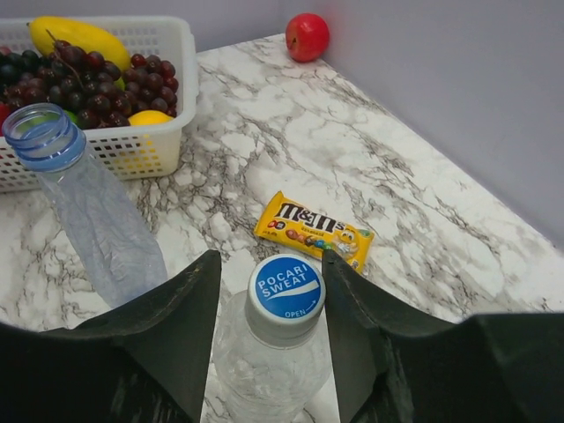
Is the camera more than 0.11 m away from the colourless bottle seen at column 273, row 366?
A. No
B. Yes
B. Yes
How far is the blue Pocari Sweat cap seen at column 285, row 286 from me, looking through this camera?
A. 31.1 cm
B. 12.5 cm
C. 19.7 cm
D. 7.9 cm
B. 12.5 cm
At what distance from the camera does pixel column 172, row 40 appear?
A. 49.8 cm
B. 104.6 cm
A. 49.8 cm
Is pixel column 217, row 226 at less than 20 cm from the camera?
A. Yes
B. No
B. No
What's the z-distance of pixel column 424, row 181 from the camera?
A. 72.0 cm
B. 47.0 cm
B. 47.0 cm
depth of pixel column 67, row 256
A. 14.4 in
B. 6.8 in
A. 14.4 in
